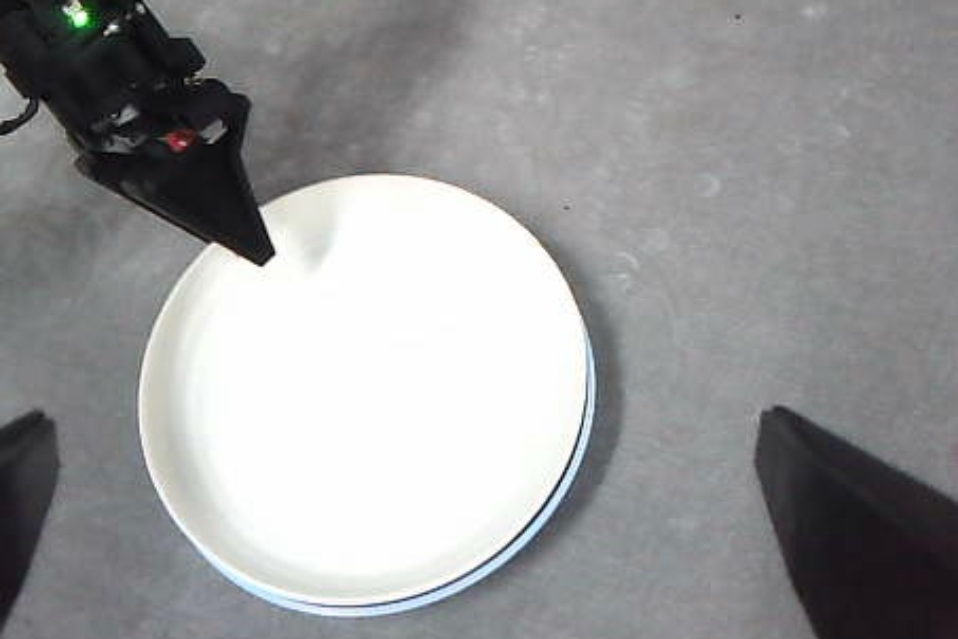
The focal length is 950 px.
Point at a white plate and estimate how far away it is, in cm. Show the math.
Location: (362, 405)
Edges: (167, 508), (561, 277)
Span in the image = sqrt((561 - 167)^2 + (508 - 277)^2) = 457 px
Actual span: about 20.3 cm
Distance from the camera = focal length * actual span / span in the image = 950 * 20.3 / 457 = 42.2 cm
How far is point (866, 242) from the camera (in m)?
0.451
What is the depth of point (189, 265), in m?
0.518
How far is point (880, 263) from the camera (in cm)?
44.3
